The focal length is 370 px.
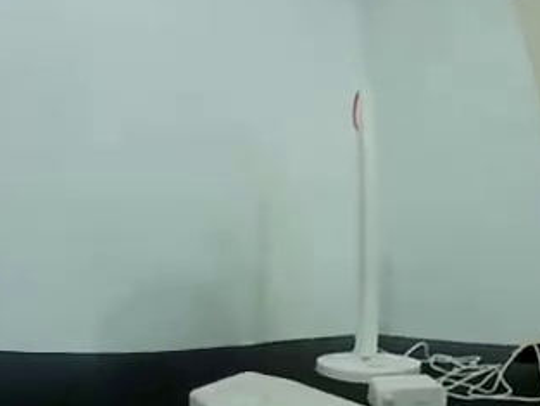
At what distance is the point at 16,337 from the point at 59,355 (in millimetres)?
80

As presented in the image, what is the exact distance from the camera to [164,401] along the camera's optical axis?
0.986 feet

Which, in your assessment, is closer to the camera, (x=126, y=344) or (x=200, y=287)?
(x=126, y=344)

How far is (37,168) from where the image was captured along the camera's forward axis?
0.50 metres

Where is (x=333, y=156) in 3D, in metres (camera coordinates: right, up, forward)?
(0.162, 0.122, 0.931)

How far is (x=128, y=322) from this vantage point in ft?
1.81

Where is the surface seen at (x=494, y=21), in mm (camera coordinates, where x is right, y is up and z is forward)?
(560, 507, 743)

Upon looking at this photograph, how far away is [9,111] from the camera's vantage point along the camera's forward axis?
1.553 feet

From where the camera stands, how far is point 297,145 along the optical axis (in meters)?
0.85

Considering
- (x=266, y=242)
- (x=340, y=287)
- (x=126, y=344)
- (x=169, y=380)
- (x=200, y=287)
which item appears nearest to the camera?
(x=169, y=380)

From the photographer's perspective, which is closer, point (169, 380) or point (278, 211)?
point (169, 380)

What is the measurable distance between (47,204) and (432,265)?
0.83 m

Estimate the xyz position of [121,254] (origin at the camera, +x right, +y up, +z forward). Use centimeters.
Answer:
(-24.6, -7.8, 56.7)

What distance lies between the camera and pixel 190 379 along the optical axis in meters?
0.38

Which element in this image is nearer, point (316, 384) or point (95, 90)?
point (316, 384)

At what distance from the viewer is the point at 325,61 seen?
3.196 ft

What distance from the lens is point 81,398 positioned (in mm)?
280

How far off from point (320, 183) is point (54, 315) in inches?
25.43

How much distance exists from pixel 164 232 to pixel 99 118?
9.23 inches

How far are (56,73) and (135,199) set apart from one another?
0.901ft

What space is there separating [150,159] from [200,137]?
0.12m

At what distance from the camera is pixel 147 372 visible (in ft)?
1.30

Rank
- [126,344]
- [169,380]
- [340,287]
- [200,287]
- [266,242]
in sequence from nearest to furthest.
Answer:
[169,380]
[126,344]
[200,287]
[266,242]
[340,287]
